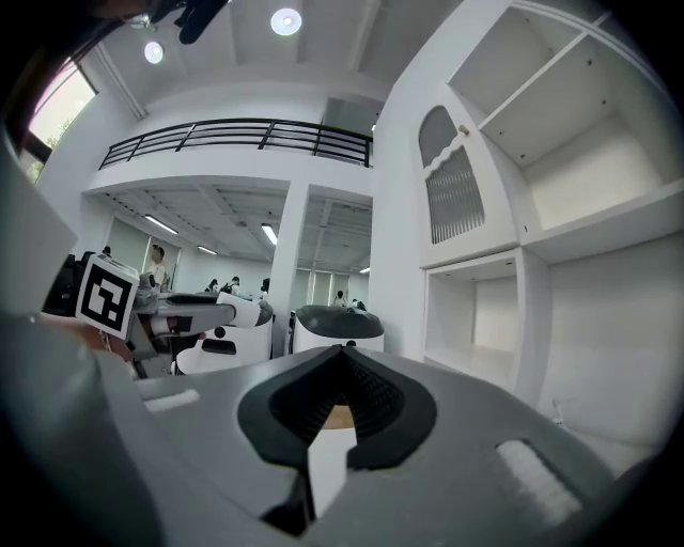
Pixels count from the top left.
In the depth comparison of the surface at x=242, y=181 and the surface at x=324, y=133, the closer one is the surface at x=242, y=181.
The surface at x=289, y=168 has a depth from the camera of 1.6 m.
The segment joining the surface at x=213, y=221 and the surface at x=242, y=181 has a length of 2.3 m.
